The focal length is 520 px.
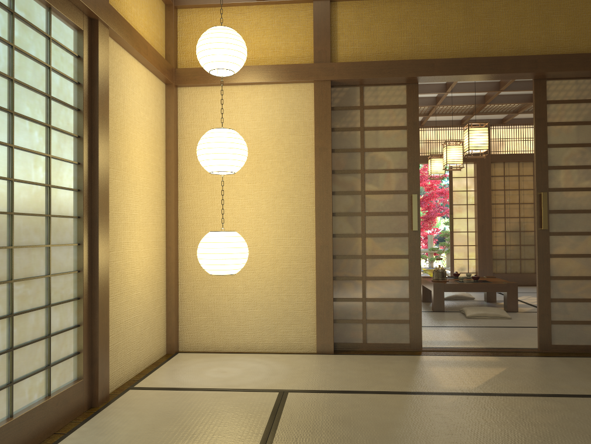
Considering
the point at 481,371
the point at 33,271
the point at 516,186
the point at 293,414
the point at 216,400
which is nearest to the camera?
the point at 33,271

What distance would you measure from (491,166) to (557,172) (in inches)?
211

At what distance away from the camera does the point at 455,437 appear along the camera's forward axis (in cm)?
246

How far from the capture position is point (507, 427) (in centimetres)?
257

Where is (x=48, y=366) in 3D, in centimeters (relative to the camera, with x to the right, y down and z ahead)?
(-122, 72, 257)

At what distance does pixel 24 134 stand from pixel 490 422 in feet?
8.77

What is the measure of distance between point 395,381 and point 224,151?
1.89 meters

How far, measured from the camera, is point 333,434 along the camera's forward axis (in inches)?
98.7

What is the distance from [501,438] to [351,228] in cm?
223

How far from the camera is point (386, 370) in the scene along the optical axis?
12.0 feet

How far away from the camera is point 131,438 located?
8.13ft

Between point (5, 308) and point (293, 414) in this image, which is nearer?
point (5, 308)

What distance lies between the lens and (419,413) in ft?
9.13

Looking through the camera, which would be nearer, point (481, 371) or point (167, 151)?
point (481, 371)

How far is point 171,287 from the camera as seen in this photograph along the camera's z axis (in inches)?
169

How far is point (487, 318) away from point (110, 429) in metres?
4.43

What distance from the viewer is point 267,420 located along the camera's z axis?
2.70 metres

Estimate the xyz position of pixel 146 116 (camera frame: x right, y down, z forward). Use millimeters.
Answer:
(-1117, -788, 3879)

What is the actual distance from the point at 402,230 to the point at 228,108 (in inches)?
70.2

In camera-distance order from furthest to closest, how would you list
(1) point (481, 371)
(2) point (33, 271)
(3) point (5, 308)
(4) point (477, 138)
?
(4) point (477, 138)
(1) point (481, 371)
(2) point (33, 271)
(3) point (5, 308)

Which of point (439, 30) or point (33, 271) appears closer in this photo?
point (33, 271)

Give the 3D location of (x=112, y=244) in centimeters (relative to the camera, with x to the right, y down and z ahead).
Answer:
(-116, 14, 328)

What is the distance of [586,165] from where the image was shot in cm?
425
